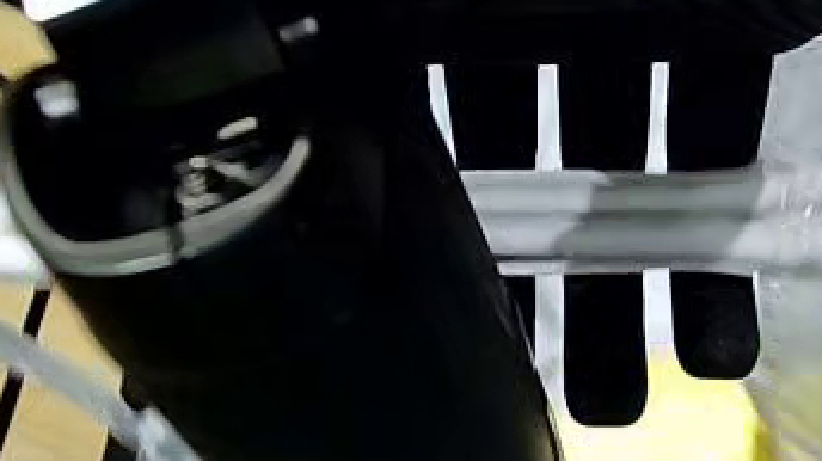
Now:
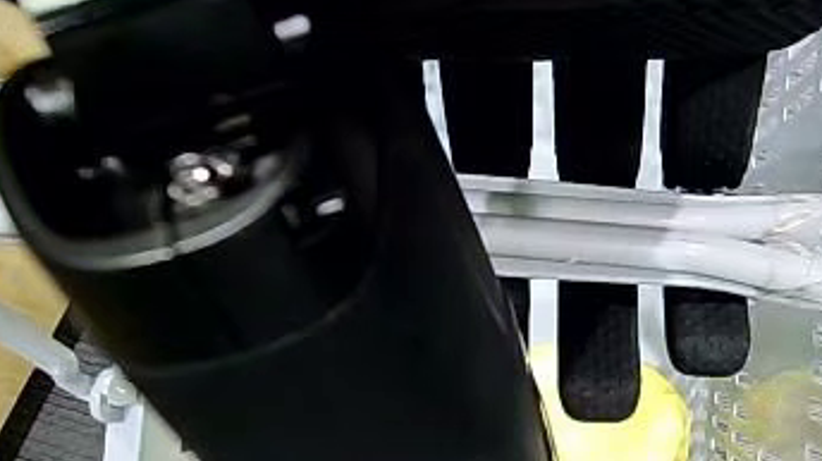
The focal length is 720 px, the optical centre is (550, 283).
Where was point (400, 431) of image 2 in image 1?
on the gripper
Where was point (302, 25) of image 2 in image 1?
on the gripper
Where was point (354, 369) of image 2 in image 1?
on the gripper
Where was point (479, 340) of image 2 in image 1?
on the gripper
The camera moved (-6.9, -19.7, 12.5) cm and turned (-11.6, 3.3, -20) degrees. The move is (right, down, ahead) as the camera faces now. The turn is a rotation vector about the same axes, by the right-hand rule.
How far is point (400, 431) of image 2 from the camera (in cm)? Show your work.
Match in image 1: it moves with the camera, so can't triangulate
Depth by eye ≈ 7.4 cm
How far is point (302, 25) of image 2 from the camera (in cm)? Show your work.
Match in image 1: it moves with the camera, so can't triangulate
Depth by eye ≈ 5.5 cm
